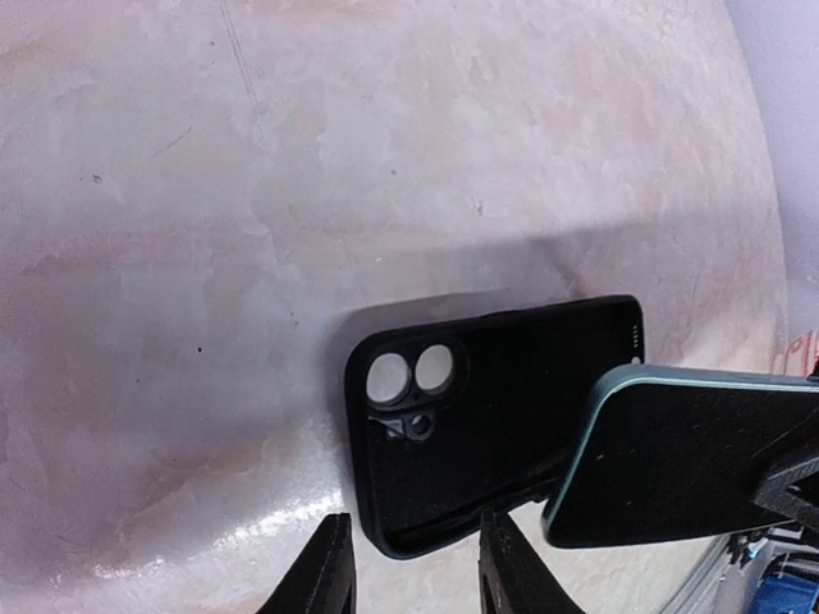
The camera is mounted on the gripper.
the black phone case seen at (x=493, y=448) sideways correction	right by 2.9 cm
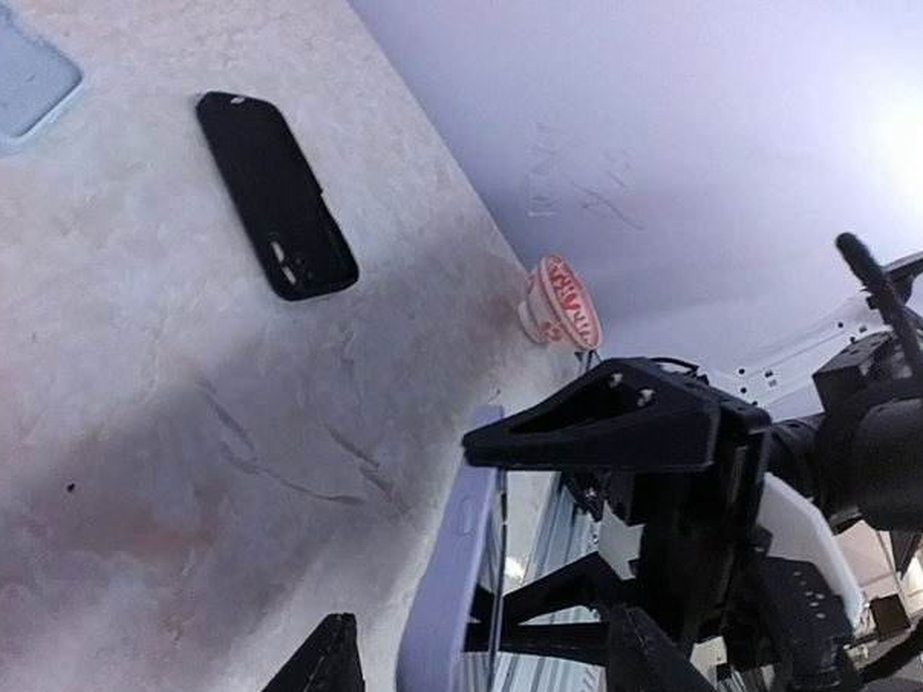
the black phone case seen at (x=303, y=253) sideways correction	left by 10.6 cm
